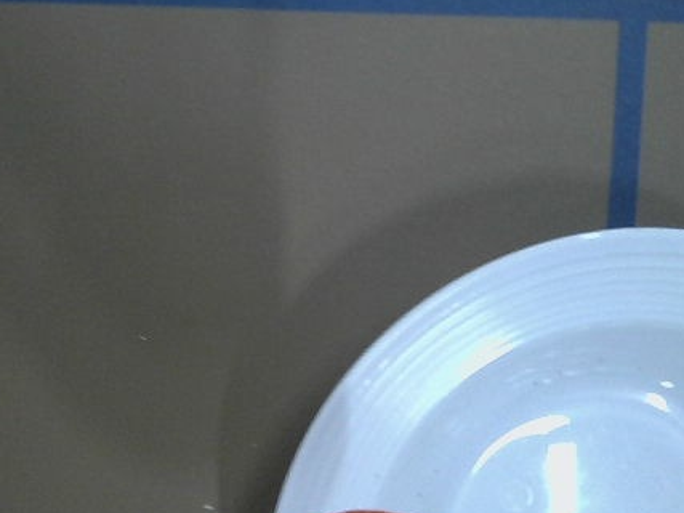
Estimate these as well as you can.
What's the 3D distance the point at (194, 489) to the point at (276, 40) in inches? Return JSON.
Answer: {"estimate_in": 6}
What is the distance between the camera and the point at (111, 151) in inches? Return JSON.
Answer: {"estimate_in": 10}
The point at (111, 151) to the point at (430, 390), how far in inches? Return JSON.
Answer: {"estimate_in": 5}
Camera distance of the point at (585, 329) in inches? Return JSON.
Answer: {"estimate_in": 10}
